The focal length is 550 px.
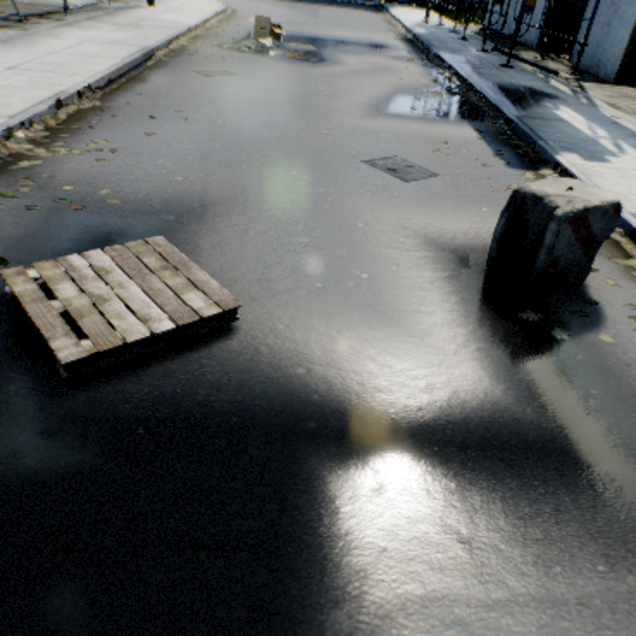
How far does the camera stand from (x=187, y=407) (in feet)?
11.3

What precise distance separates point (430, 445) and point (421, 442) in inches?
2.2

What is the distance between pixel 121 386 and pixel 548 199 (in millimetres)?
3834

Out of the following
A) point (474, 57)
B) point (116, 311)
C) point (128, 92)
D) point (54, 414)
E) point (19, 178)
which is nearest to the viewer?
point (54, 414)

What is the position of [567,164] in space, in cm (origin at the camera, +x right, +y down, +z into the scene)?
(371, -228, 807)

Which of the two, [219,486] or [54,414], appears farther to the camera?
[54,414]

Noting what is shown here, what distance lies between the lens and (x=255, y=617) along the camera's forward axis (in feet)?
7.93

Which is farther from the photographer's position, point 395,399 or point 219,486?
point 395,399

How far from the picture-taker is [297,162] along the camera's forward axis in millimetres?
7548

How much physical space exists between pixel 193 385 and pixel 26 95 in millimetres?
6964

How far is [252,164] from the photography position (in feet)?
24.0

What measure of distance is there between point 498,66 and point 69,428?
54.5 feet

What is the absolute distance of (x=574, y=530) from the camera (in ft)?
9.63

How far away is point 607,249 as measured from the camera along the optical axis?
6104 millimetres

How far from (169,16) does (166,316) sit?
57.6 ft

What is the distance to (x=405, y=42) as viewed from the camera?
66.7 feet

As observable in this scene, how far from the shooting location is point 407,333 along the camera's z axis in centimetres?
434

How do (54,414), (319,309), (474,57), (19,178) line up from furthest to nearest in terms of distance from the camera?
1. (474,57)
2. (19,178)
3. (319,309)
4. (54,414)

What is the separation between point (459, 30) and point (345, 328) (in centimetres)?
2480

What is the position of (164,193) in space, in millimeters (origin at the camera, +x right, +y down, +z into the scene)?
(-1715, -1395, 6203)

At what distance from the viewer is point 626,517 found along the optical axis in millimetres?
3033

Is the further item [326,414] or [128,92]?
[128,92]

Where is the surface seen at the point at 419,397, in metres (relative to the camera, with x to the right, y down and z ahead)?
(0.69, 0.53, 3.72)
